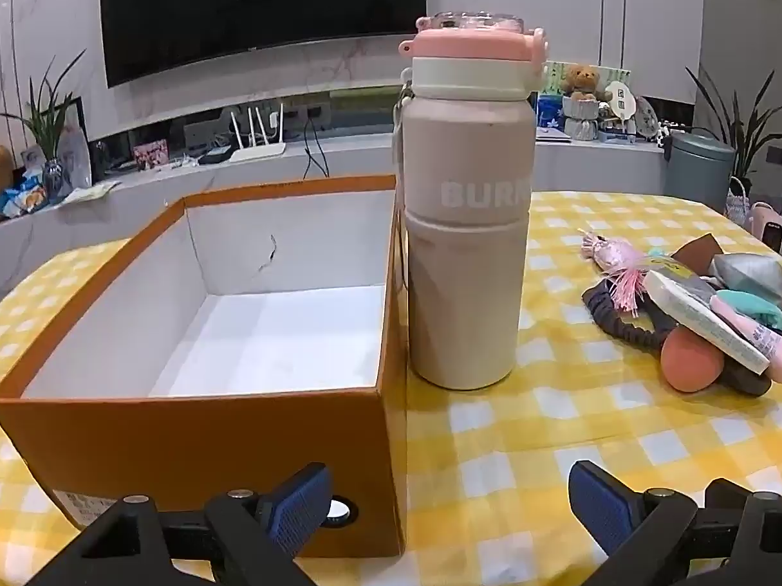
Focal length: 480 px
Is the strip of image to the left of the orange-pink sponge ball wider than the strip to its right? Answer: yes
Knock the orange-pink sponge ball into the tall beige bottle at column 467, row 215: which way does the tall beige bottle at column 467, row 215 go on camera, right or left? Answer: left
